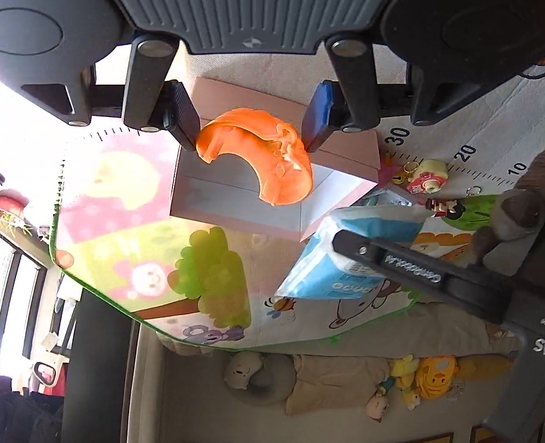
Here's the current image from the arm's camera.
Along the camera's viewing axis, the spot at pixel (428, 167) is 0.373 meters out.
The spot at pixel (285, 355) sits 1.336 meters from the camera.
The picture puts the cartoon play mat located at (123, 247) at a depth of 0.519 meters.
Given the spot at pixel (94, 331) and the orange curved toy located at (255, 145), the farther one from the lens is the spot at pixel (94, 331).
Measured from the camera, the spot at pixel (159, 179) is 0.443 meters away.
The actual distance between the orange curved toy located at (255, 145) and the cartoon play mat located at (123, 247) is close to 0.466 meters.
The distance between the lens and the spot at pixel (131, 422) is 0.763 meters.
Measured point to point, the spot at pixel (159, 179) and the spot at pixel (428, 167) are 0.360 meters apart.
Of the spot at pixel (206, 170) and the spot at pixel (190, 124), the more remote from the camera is the spot at pixel (206, 170).
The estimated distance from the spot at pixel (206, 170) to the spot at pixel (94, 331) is 0.927 meters.
